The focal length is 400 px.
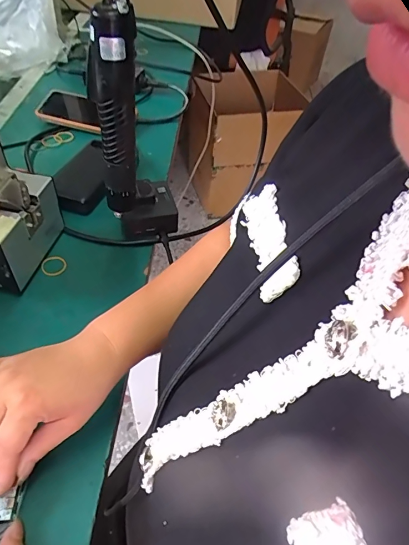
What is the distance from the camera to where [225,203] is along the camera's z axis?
1741 mm

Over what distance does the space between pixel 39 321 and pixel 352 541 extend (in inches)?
15.17

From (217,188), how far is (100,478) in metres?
1.481

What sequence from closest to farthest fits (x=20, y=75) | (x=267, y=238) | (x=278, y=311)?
(x=278, y=311) → (x=267, y=238) → (x=20, y=75)

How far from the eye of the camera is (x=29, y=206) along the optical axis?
45.6cm

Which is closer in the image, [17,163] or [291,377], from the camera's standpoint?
[291,377]

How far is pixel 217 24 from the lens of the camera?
4.288 feet

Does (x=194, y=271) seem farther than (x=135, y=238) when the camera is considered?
No

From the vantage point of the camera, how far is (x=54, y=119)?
2.347 feet

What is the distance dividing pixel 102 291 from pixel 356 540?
1.310 ft

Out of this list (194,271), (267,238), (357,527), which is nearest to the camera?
(357,527)

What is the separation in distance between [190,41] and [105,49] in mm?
956

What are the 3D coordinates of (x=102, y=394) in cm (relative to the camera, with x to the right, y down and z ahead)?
(-8.4, 10.1, 32.1)

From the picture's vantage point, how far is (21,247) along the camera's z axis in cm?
45.4

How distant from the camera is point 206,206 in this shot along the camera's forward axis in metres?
1.716

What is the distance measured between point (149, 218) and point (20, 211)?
0.157 m

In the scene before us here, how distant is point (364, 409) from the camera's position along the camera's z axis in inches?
5.89

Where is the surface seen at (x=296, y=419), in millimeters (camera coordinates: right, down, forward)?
(40, 64, 170)

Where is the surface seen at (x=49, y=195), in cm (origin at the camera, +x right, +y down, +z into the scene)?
(-18.8, -9.2, 48.8)

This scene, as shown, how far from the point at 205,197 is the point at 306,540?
1604mm

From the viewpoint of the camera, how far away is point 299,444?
6.48 inches

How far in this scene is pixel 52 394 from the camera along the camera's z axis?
0.948 feet
